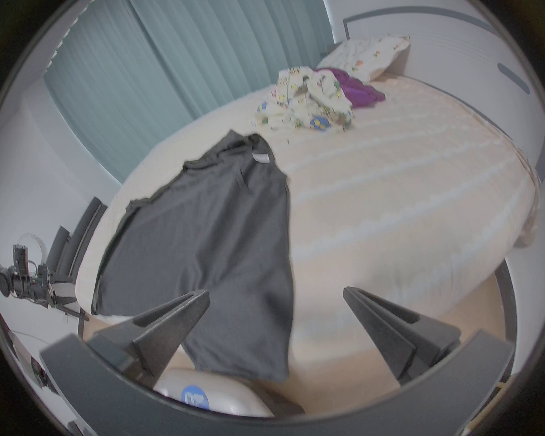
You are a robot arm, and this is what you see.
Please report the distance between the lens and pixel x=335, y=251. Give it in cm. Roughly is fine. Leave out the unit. 15
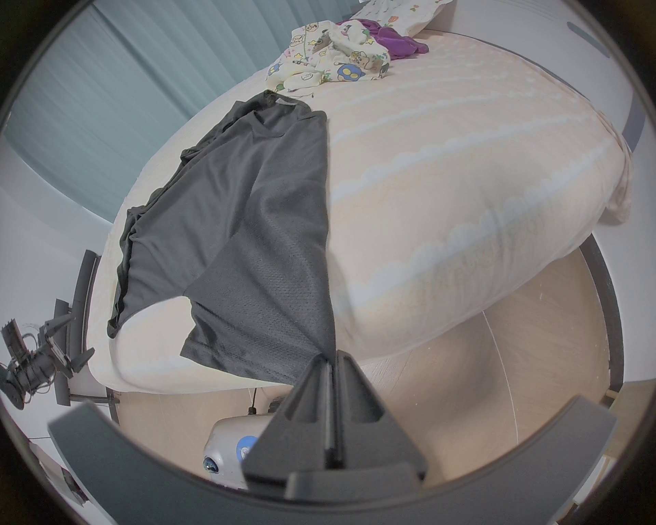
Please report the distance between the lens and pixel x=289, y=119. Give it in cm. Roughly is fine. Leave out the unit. 21
